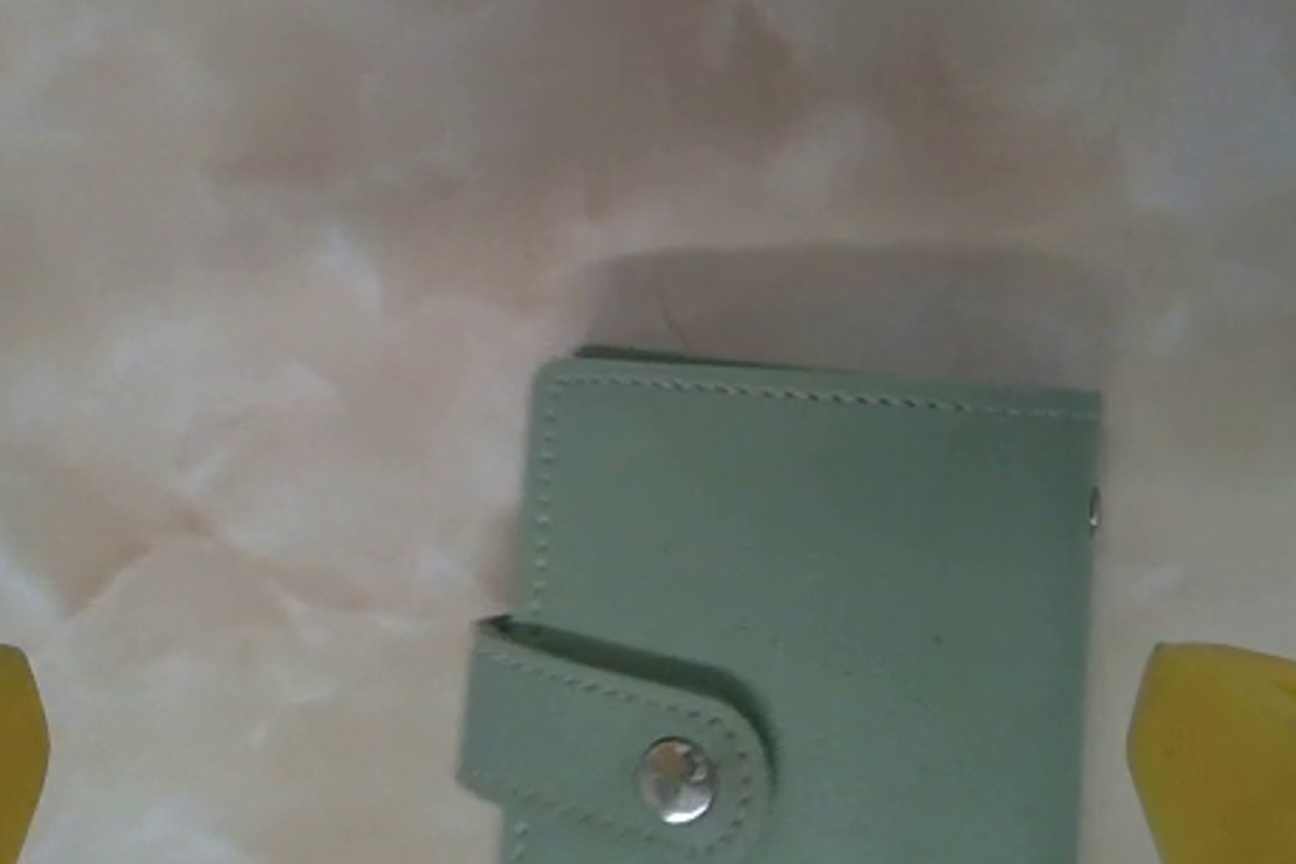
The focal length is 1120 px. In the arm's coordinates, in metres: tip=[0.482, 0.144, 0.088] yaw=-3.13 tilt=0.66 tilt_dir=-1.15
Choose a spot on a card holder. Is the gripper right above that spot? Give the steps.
Card holder: at (865, 526)
Where the gripper would land: (712, 604)
Gap right in the picture ≈ 0.020 m
Gap up in the picture ≈ 0.010 m
Picture right, in the arm's axes = (cos(yaw), sin(yaw)) = (cos(-3.13), sin(-3.13)) = (-1.000, -0.012)
Picture up, in the arm's axes = (-sin(yaw), cos(yaw)) = (0.012, -1.000)
Move = gap right * picture right + gap up * picture up = 0.020 * (-1.000, -0.012) + 0.010 * (0.012, -1.000) = (-0.020, -0.010) m
Goal = tip + move = (0.482, 0.144) + (-0.020, -0.010) = (0.462, 0.134) m
Distance to move = sqrt((-0.020)^2 + (-0.010)^2) = 0.022 m
Lined up (within 0.02 m)? 0.022 >= 0.02, so no
